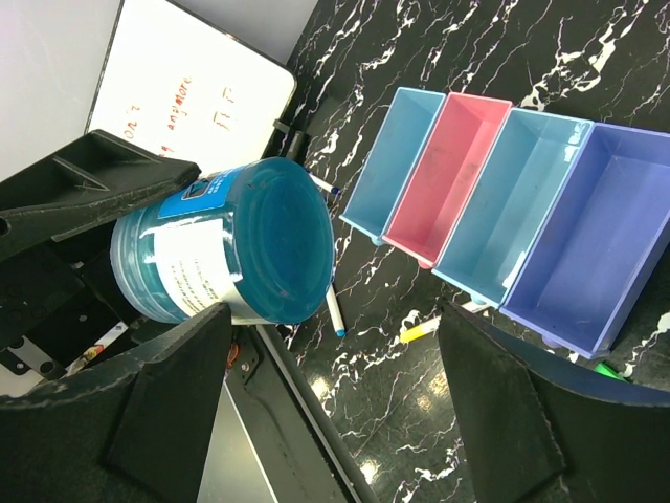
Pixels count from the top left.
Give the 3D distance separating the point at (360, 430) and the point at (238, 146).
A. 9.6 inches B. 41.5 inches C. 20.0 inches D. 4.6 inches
C. 20.0 inches
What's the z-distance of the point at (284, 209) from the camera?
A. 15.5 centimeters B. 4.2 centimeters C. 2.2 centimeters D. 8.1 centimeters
A. 15.5 centimeters
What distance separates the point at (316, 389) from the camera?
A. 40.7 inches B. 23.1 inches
B. 23.1 inches
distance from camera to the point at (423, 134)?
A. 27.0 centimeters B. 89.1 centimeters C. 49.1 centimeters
C. 49.1 centimeters
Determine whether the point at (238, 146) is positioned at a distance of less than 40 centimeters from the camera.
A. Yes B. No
B. No
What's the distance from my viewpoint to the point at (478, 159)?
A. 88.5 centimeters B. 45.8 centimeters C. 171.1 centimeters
B. 45.8 centimeters
